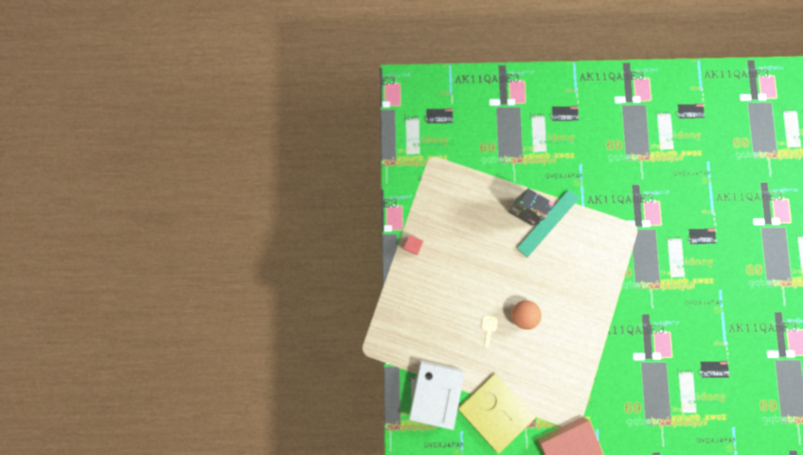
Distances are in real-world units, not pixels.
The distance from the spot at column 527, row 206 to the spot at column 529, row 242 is 11 cm.
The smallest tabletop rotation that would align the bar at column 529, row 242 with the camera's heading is 45 degrees.
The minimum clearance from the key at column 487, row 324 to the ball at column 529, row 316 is 3 cm.
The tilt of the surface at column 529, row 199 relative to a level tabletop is 1 degree.
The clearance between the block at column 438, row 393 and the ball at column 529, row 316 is 13 cm.
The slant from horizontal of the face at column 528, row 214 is 89 degrees.
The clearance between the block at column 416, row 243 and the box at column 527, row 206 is 18 cm.
